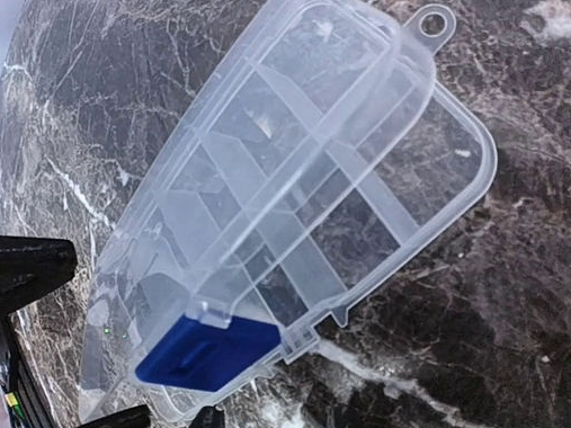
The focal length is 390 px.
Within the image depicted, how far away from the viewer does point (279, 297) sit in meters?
0.111

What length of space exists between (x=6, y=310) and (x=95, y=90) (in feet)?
0.427

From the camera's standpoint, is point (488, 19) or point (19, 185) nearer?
point (488, 19)

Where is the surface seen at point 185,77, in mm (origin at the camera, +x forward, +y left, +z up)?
(139, 38, 53)

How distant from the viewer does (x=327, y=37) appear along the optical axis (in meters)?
0.103

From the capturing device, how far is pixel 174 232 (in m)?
0.141

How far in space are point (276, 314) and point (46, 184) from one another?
200 mm

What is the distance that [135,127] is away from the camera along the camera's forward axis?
158 millimetres

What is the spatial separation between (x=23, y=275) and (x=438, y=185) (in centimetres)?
12.2

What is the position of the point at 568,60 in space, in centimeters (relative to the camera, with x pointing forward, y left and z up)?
(6.6, -6.3, 3.5)

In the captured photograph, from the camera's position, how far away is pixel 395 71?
0.298ft

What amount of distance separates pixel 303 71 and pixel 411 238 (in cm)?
5.6

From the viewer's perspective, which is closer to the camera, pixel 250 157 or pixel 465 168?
pixel 465 168

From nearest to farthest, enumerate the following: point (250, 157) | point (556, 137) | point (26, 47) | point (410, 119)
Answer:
point (556, 137)
point (410, 119)
point (250, 157)
point (26, 47)

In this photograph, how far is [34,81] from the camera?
0.261 meters

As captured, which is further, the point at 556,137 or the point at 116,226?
the point at 116,226

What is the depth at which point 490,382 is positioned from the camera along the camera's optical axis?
7.5 centimetres

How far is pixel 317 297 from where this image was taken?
104mm

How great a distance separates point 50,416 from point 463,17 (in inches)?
13.74

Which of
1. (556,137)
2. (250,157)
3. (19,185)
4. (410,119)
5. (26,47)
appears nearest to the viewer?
(556,137)

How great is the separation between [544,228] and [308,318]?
0.066 metres

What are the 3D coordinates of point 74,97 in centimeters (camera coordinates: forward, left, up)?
(20.3, 12.7, 7.2)

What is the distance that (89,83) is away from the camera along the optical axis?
191 millimetres
